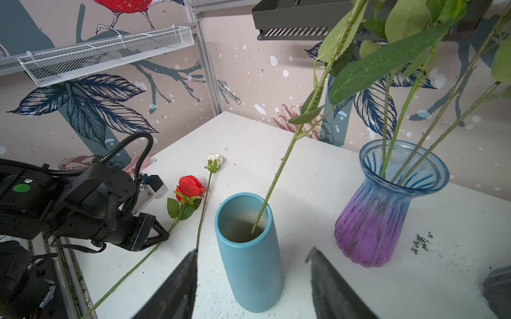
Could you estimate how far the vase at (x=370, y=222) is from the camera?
0.292 m.
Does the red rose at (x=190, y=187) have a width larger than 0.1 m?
No.
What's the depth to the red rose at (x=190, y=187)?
0.490 m.
